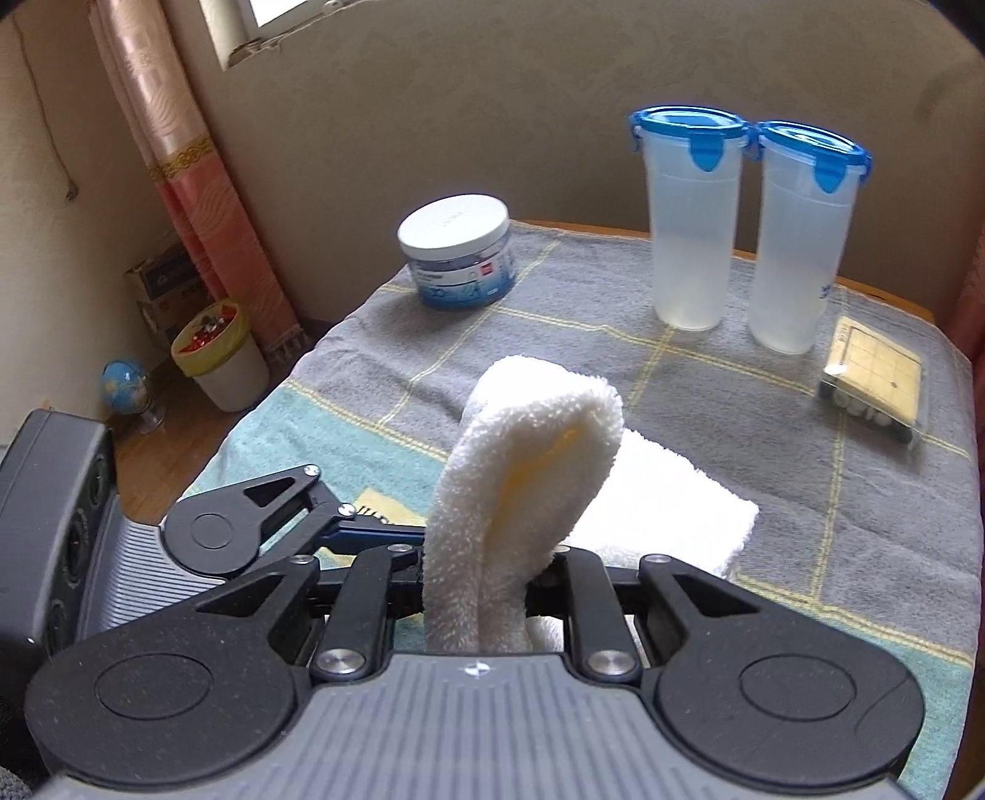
<question>If the cloth located at x=812, y=476 were nudged away from the picture's centre line, which way would it travel, right or left?</question>
<answer>Right</answer>
<question>Should a person facing the camera turn left to look at the cloth located at x=812, y=476?</question>
<answer>Yes</answer>
